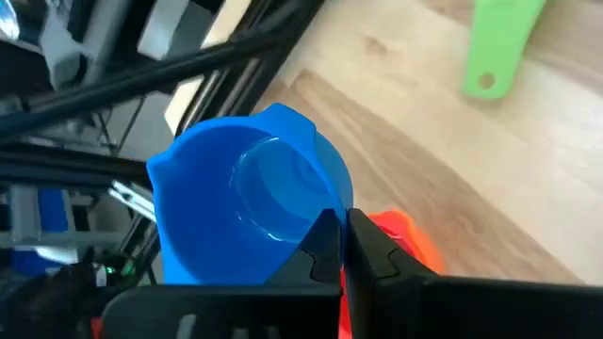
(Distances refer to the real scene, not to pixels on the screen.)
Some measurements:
Operator: Measure the spot at pixel (526, 234) to the spot at pixel (384, 276), straight line.
Robot: 18 cm
Operator: Along the viewing direction, how far away is the spot at pixel (366, 128)?
Robot: 28 cm
Operator: Estimate the camera's range to the spot at pixel (188, 157).
Robot: 12 cm
